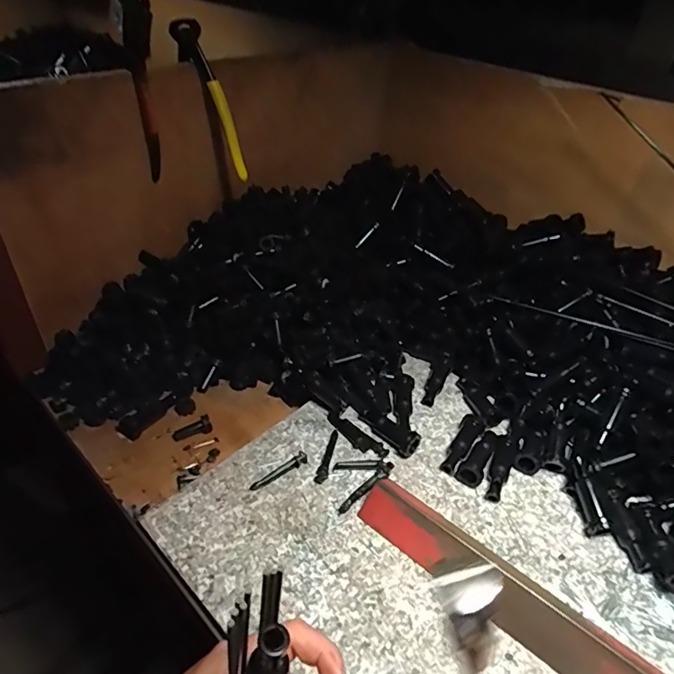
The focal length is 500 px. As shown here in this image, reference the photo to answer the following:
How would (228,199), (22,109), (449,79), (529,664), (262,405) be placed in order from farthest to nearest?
(449,79) > (228,199) > (262,405) > (22,109) > (529,664)

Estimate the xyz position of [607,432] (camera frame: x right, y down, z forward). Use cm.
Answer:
(25.3, 9.0, 46.5)

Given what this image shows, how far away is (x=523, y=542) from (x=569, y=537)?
44 millimetres

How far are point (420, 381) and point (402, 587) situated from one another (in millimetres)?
245

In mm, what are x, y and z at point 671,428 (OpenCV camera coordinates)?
(309, 85, 460)

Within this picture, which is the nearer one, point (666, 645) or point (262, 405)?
point (666, 645)

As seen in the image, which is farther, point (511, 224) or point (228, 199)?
point (511, 224)

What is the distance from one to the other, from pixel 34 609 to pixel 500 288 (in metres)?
1.26

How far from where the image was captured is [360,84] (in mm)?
736

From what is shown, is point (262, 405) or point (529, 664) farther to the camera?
point (262, 405)

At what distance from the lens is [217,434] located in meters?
0.52

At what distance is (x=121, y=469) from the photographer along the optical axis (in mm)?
482

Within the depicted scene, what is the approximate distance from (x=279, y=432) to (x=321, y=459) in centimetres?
5.3

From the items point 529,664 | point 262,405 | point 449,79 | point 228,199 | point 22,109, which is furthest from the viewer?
point 449,79

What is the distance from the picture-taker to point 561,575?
15.93 inches

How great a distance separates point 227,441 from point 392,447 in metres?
0.17

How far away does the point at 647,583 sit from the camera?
40.5 cm

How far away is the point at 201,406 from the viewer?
1.811 feet

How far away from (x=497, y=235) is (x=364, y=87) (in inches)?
11.86

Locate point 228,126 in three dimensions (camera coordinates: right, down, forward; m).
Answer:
(-0.121, -0.234, 0.553)

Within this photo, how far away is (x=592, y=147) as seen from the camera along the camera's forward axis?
631 millimetres

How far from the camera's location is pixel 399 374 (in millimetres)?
551

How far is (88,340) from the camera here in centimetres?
56.7
